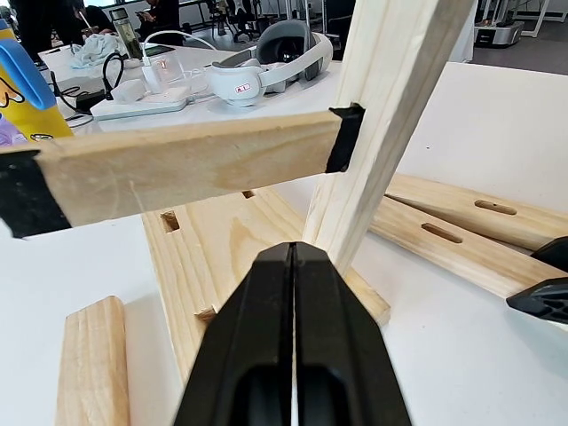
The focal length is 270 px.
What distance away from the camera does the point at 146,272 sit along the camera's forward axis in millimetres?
253

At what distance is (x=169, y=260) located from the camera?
22.9 centimetres

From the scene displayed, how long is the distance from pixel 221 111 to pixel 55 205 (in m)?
0.55

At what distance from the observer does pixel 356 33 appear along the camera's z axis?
0.330 ft

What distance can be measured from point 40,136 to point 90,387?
0.52 meters

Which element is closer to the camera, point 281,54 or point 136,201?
point 136,201

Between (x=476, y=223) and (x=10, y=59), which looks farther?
(x=10, y=59)

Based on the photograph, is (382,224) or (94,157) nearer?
(94,157)

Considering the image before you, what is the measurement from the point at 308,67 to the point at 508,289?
0.55 m

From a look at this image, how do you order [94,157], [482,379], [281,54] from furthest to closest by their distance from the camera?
[281,54] → [482,379] → [94,157]

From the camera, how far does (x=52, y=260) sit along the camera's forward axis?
28.3 cm

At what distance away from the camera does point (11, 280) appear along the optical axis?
0.884ft

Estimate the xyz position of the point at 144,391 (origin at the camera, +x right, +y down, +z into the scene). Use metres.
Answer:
(-0.095, 0.104, 0.176)

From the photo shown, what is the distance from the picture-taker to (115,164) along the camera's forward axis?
3.18 inches

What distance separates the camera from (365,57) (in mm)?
102

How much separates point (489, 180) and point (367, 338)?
0.31 m

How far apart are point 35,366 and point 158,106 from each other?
563 mm

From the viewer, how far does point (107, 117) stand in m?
0.63

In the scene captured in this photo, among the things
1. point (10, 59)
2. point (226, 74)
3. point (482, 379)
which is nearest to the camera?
point (482, 379)

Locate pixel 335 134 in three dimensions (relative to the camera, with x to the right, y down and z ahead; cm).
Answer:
(1.8, -4.0, 11.0)

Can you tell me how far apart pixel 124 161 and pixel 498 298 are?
9.44 inches

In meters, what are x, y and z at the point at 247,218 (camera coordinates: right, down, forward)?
(-0.041, -0.013, 0.256)

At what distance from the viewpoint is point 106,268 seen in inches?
10.34
